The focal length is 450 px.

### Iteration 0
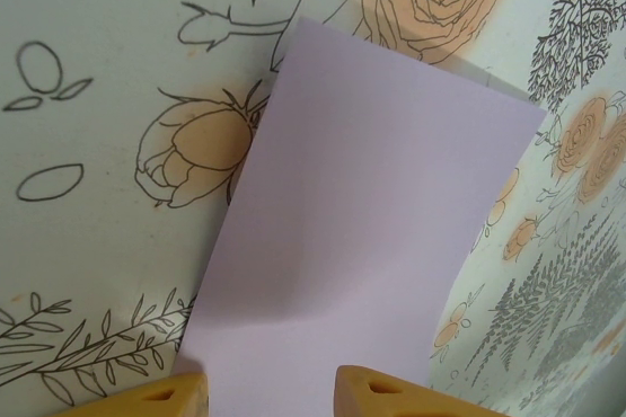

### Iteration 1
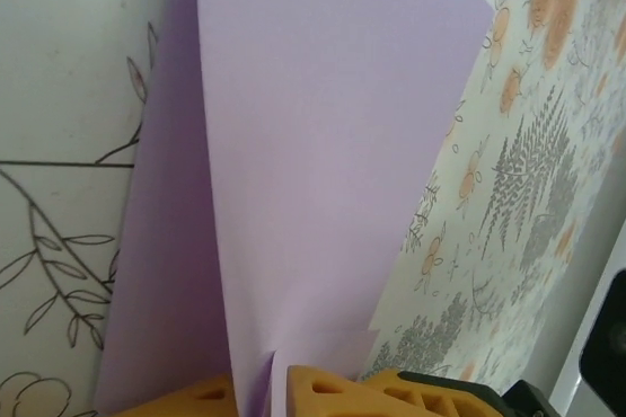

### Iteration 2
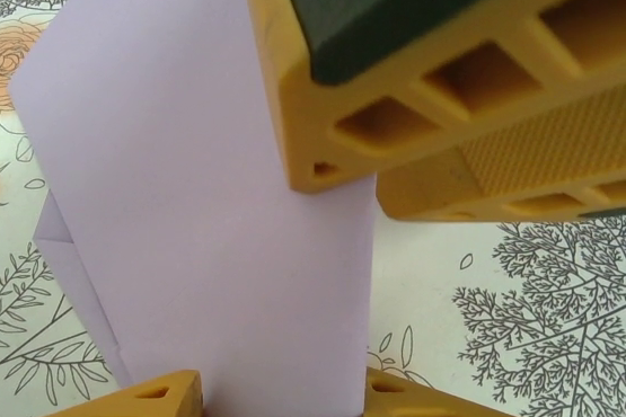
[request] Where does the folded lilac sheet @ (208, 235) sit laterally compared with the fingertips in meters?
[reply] Left 0.013 m
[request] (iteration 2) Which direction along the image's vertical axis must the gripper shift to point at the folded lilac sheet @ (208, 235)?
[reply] Up
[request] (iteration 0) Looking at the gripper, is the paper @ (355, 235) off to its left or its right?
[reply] Right
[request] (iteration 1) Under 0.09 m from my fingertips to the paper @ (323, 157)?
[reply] Yep
